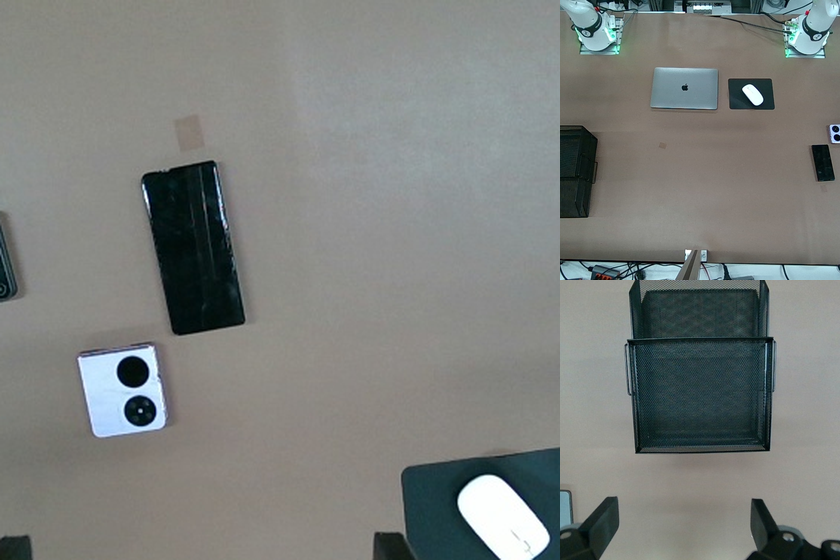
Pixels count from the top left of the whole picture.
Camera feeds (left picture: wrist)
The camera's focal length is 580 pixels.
Is the long slim black slab at (195, 250) left or right of the gripper, and by how much? (in millimetres)
Answer:
left by 35
Up or down in the image to point at the long slim black slab at (195, 250)?
Answer:
up
Teleop check — nudging the hand 790 mm forward, would it still be short of the long slim black slab at (195, 250)? True or false?
Answer:
False
